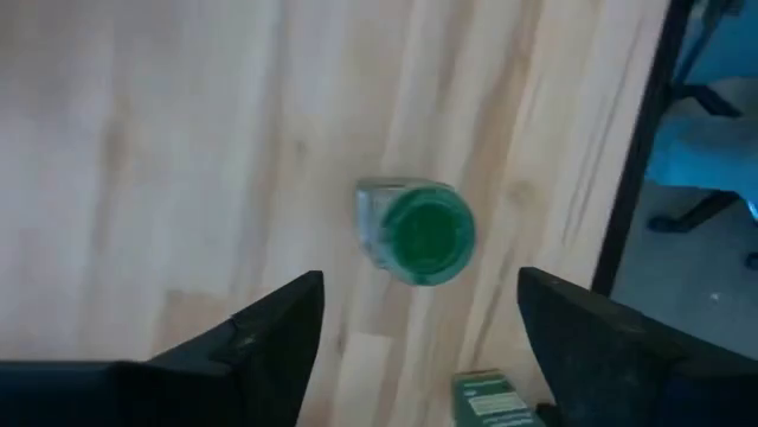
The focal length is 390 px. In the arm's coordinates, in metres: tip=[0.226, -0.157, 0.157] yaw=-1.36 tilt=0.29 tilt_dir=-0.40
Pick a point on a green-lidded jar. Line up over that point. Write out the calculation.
Green-lidded jar: pixel (417, 230)
Where the gripper would land: (384, 246)
Gap right in the picture: about 0.015 m
Gap up in the picture: about 0.007 m
Picture right, in the arm's axes = (cos(yaw), sin(yaw)) = (cos(-1.36), sin(-1.36)) = (0.209, -0.978)
Picture up, in the arm's axes = (-sin(yaw), cos(yaw)) = (0.978, 0.209)
Move = gap right * picture right + gap up * picture up = 0.015 * (0.209, -0.978) + 0.007 * (0.978, 0.209) = (0.010, -0.013) m
Goal = tip + move = (0.226, -0.157) + (0.010, -0.013) = (0.236, -0.170) m
Distance to move = sqrt(0.010^2 + (-0.013)^2) = 0.016 m
Lined up already (within 0.02 m)? 0.016 < 0.02, so yes
